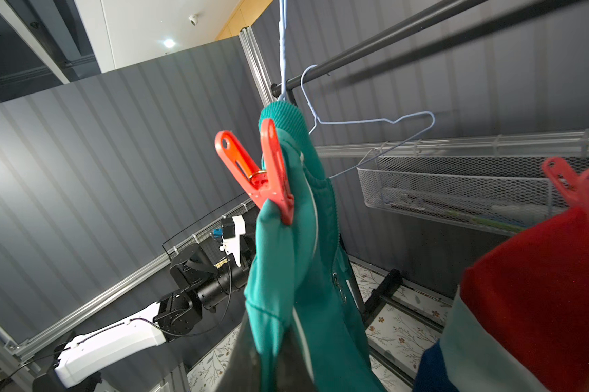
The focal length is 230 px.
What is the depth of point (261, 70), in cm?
86.5
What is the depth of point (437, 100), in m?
0.484
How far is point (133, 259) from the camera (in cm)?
73.6
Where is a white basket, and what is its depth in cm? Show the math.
Position in the image: (488, 193)
Opposite edges: (461, 225), (463, 155)
Size in the image = sqrt((463 - 461)**2 + (225 - 155)**2) = 70 px
Real size ~ 13.7 cm
Distance = focal length * real size / size in the image = 230 * 13.7 / 70 = 45.0 cm
